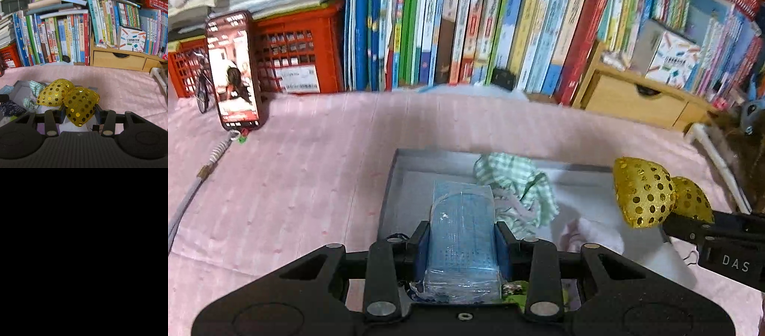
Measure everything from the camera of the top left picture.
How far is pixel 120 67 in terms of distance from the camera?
15.45 inches

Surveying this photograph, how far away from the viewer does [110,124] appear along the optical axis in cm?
6.9

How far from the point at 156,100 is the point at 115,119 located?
30.8cm

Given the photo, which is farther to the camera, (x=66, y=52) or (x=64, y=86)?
(x=66, y=52)

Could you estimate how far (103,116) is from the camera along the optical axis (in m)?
0.100

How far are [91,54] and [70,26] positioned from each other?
152 millimetres

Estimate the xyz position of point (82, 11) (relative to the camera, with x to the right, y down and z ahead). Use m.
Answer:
(-0.003, -0.269, 0.281)

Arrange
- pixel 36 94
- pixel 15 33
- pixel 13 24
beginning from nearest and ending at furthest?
pixel 36 94 → pixel 13 24 → pixel 15 33

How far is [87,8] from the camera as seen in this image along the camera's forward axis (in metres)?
0.291

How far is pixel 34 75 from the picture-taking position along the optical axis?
0.379 metres

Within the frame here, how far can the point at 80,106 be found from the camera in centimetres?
12.3

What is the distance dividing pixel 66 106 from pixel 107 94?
0.664ft

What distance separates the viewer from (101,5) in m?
0.293

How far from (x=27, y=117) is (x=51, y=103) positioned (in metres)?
0.069

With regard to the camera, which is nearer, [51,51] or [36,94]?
[36,94]

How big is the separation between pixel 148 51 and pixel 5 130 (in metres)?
0.496

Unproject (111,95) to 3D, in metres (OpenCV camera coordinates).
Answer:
(0.086, 0.037, 0.297)

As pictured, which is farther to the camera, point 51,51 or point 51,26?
point 51,51

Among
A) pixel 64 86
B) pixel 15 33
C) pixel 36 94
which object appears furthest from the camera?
pixel 15 33

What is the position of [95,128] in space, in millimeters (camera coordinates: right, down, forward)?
(25, 95, 191)

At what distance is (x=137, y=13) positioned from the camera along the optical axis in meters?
0.283

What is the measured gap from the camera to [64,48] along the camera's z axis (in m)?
0.420

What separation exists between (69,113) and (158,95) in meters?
0.343
